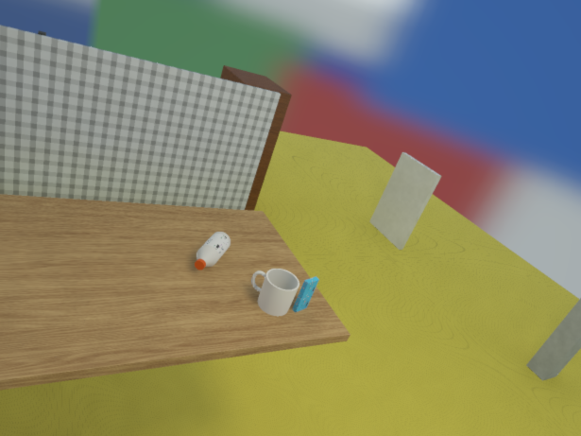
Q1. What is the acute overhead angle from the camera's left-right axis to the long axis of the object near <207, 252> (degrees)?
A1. About 76 degrees

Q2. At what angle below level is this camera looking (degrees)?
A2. About 26 degrees

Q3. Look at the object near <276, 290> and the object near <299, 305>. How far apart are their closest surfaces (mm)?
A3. About 9 millimetres

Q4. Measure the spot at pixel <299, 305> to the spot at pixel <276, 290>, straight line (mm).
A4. About 110 millimetres

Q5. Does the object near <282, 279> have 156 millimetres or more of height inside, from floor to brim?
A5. No

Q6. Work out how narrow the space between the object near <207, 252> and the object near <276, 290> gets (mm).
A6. About 122 millimetres

